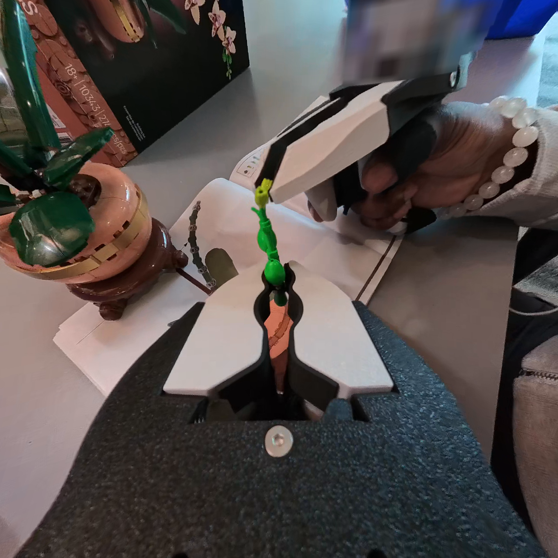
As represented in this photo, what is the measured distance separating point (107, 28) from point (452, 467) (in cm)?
34.9

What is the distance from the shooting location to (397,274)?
18.4 cm

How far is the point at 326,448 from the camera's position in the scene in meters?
0.05

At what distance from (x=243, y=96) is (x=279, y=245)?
0.26m

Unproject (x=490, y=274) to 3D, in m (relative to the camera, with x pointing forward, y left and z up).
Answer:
(0.180, -0.163, 0.004)

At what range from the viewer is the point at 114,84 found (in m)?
0.22

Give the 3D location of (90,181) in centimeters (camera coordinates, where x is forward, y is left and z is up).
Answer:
(14.7, 11.8, 6.1)

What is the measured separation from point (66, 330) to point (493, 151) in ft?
1.03

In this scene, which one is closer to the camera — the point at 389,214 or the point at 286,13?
the point at 389,214

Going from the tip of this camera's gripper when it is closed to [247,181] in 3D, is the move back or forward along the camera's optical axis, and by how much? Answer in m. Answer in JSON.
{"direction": "forward", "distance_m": 0.090}

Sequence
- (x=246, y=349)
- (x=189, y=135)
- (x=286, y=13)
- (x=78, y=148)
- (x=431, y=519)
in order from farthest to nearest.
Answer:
(x=286, y=13), (x=189, y=135), (x=78, y=148), (x=246, y=349), (x=431, y=519)

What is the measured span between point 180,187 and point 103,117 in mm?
93

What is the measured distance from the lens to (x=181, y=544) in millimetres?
38

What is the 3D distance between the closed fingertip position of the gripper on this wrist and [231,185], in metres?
0.13

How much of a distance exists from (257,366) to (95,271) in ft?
0.41

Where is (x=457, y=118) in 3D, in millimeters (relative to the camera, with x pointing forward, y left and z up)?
(127, -97, 87)

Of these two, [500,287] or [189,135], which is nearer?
[500,287]

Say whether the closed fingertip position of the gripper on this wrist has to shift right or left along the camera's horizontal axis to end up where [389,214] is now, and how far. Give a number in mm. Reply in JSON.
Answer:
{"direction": "right", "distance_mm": 79}

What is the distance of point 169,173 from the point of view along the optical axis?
0.25m

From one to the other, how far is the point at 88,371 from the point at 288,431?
0.565 ft

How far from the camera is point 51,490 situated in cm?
13.0

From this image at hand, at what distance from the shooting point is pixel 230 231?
20.6 cm

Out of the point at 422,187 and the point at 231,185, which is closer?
the point at 422,187

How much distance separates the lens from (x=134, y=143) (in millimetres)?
262

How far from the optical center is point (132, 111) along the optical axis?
0.25 metres

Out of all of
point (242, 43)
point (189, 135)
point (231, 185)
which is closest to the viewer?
point (231, 185)

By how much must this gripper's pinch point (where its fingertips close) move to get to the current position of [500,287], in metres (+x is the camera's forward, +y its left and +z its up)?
(0.031, -0.166, -0.015)
